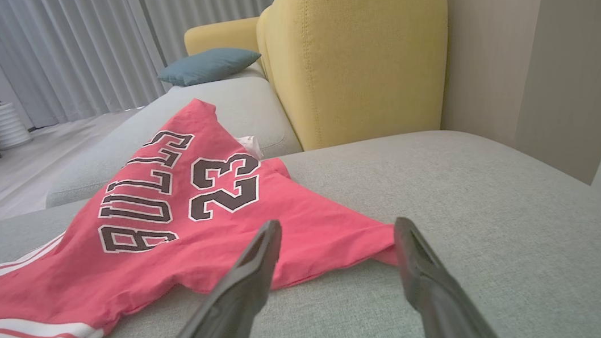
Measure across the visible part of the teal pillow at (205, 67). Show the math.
Physical size: about 57.6 cm
Endpoints: (162, 80), (256, 52)
Size in pixels = sqrt((256 - 162)^2 + (80 - 52)^2) = 98 px
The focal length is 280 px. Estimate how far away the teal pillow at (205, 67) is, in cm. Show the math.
Distance = focal length * physical size / size in pixels = 280 * 57.6 / 98 = 164.6 cm
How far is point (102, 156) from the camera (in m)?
0.62
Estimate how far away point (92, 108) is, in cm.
313.5
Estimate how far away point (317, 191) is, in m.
0.32
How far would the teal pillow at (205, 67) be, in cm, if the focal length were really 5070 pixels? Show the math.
Distance = focal length * physical size / size in pixels = 5070 * 57.6 / 98 = 2979.9 cm
